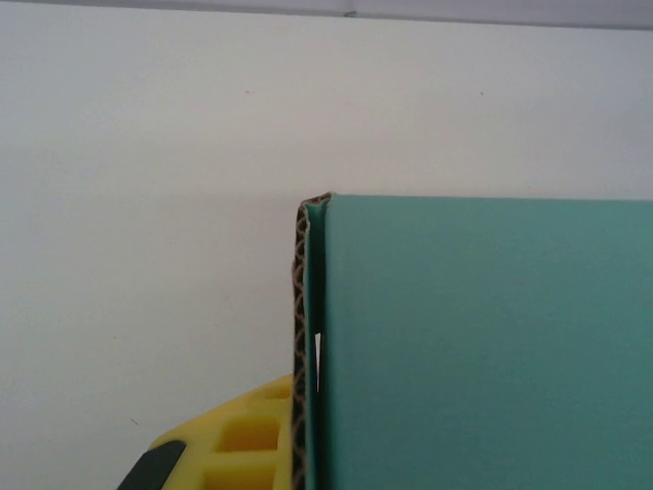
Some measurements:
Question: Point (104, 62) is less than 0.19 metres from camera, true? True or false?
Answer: False

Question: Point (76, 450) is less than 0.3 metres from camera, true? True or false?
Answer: True

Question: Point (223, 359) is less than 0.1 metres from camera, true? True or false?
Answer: False

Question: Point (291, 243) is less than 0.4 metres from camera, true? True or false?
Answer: True

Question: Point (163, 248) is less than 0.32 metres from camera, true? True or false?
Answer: True

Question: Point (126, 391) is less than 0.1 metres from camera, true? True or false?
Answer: False

